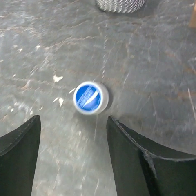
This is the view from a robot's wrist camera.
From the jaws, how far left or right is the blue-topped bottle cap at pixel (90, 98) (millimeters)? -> 15 mm to the right
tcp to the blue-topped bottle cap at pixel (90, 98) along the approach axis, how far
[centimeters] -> 1.8 cm
